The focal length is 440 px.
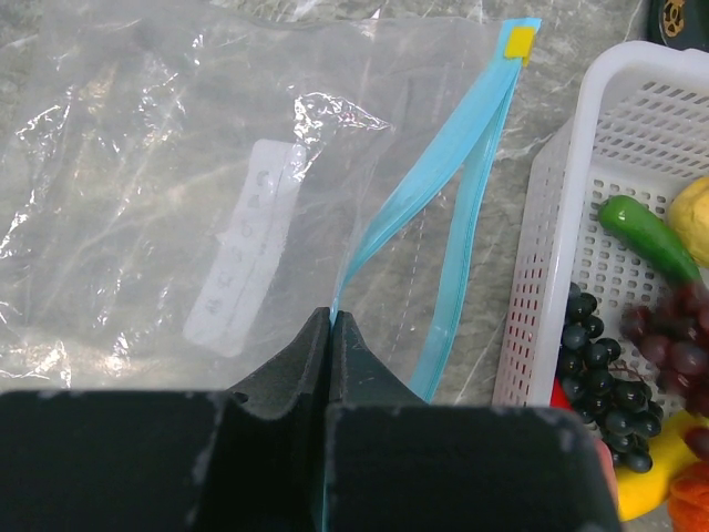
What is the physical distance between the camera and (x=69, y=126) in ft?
0.92

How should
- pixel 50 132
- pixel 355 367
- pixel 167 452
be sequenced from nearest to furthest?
pixel 167 452 < pixel 355 367 < pixel 50 132

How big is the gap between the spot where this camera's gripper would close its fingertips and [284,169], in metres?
0.19

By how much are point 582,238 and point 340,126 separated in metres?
0.21

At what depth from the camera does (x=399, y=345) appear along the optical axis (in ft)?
1.07

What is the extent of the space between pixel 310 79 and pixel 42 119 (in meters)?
0.18

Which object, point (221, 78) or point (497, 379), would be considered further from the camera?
point (497, 379)

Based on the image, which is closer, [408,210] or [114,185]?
[408,210]

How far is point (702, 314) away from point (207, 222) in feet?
1.12

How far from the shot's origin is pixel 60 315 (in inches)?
11.03

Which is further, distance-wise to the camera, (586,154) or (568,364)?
(568,364)

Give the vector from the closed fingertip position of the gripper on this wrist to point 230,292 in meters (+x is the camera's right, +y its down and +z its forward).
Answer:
(-0.079, -0.002, 0.152)

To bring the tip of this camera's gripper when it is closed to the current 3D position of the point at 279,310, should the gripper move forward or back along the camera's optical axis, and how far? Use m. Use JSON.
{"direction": "forward", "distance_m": 0.159}

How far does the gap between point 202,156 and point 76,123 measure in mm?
81

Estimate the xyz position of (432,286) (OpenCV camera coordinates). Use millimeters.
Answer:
(61, 13, 331)

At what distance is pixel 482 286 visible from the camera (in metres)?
0.34

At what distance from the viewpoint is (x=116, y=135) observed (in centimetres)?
28.5

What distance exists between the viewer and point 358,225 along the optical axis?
319mm

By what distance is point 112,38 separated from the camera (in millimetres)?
284

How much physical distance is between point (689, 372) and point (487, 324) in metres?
0.13

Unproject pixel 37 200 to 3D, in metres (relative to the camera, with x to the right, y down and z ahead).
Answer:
(-0.204, -0.044, 0.276)

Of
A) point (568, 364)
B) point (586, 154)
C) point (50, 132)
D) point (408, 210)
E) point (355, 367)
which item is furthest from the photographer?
point (568, 364)

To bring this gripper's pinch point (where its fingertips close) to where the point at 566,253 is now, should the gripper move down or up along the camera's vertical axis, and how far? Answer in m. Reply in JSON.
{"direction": "up", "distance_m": 0.026}

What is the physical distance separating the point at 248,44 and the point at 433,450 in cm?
32.9

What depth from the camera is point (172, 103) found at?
29.2 centimetres

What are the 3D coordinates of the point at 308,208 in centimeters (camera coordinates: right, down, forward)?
(-3.2, -4.3, 31.2)

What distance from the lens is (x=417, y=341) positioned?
329 millimetres
